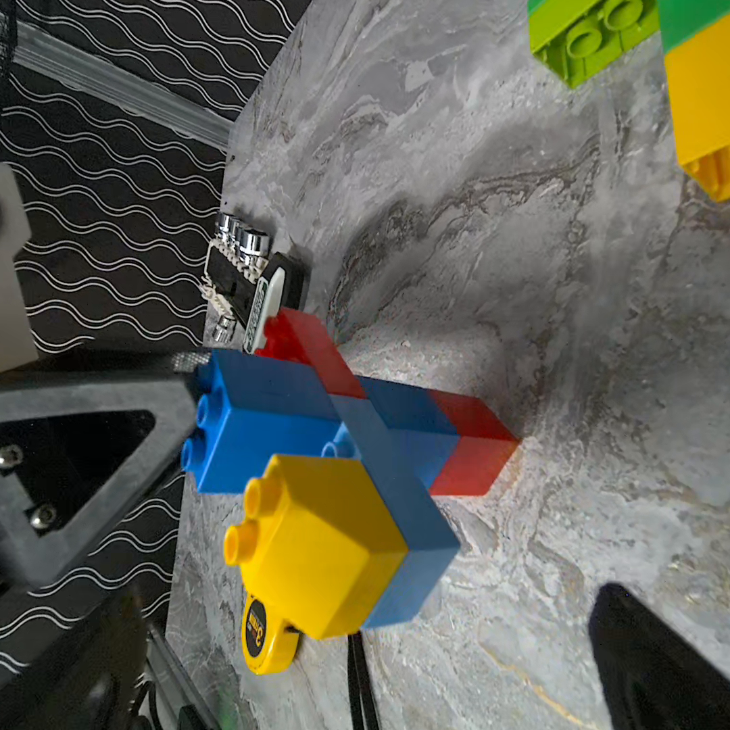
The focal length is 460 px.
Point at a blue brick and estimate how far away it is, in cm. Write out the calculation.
Pixel: (268, 412)
Opposite edges: (197, 417), (326, 442)
Apparent span = sqrt((326 - 197)**2 + (442 - 417)**2) = 131 px
True span ~ 4.1 cm
Depth = focal length * true span / apparent span = 460 * 4.1 / 131 = 14.4 cm
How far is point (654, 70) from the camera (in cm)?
18.2
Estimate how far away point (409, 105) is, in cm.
32.1
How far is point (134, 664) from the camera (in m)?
0.092
